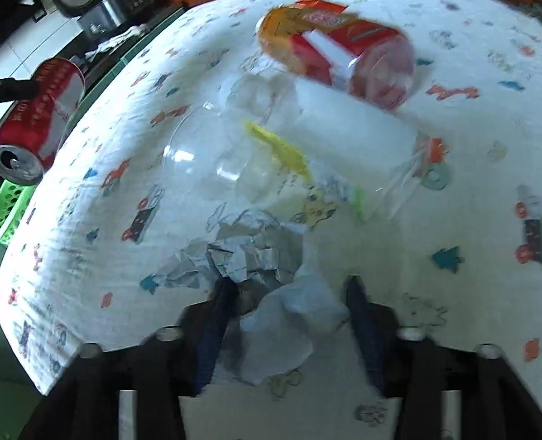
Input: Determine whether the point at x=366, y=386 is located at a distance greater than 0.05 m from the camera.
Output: Yes
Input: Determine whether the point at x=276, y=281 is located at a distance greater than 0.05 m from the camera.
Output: Yes
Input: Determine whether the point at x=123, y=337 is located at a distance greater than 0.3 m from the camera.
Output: No
